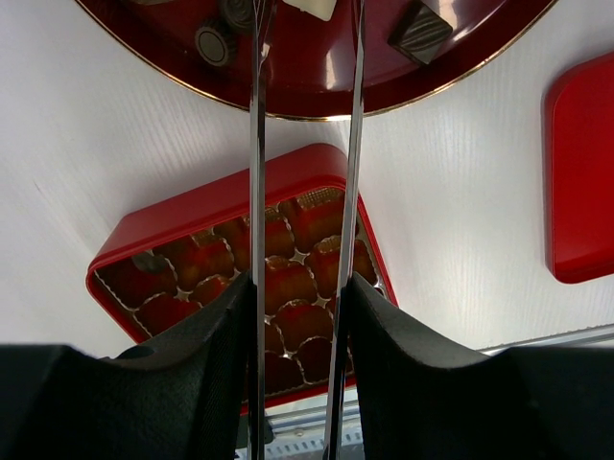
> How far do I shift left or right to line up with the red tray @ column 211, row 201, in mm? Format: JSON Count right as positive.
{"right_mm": -56}
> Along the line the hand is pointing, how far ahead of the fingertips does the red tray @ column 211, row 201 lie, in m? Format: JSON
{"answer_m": 0.085}
